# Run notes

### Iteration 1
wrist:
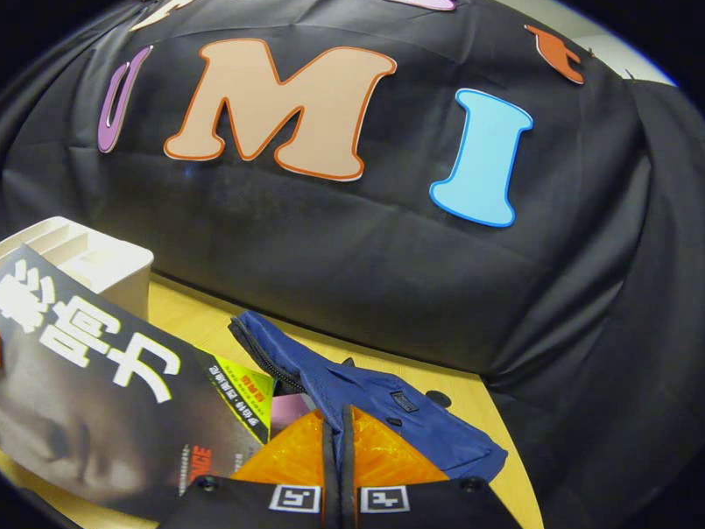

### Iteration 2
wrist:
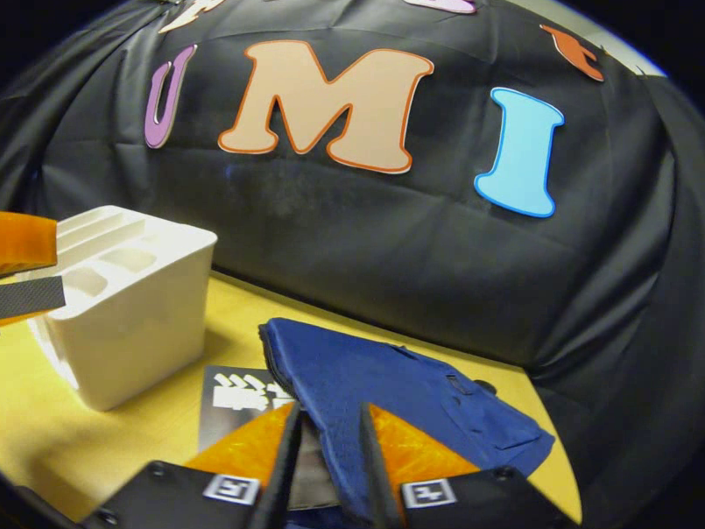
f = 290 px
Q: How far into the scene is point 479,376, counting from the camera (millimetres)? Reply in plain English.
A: It's roughly 490 mm from the lens.
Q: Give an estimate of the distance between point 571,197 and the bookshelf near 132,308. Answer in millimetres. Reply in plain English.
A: 679 mm
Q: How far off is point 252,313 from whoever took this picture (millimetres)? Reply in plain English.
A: Around 520 mm.
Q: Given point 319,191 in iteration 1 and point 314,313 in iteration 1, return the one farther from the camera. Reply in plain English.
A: Point 314,313 in iteration 1 is the farther one.
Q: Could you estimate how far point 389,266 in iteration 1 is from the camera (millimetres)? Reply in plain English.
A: Depth: 496 mm.
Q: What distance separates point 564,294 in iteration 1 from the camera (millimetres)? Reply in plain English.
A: Looks like 451 mm.
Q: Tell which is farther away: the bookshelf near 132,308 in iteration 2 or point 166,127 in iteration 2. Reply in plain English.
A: Point 166,127 in iteration 2, it's more distant.
